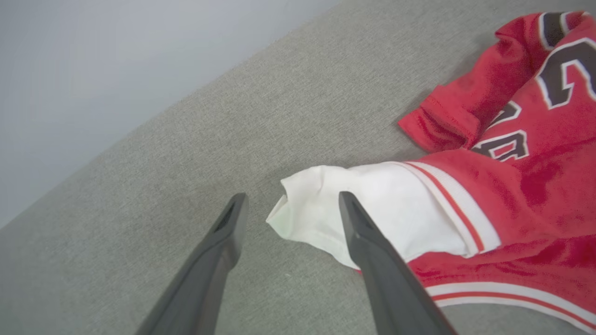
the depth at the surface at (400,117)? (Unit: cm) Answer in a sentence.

From where the picture was taken, the surface at (400,117) is about 21.4 cm away.

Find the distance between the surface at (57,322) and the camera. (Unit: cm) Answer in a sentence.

Measured from the camera, the surface at (57,322) is 19.7 cm away.

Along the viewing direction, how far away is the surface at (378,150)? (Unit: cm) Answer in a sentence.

From the viewpoint of this photo, the surface at (378,150) is 20.6 cm away.

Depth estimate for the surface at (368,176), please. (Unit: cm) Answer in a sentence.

From the viewpoint of this photo, the surface at (368,176) is 15.3 cm away.

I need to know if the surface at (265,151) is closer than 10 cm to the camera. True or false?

False

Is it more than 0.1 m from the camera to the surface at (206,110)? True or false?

True

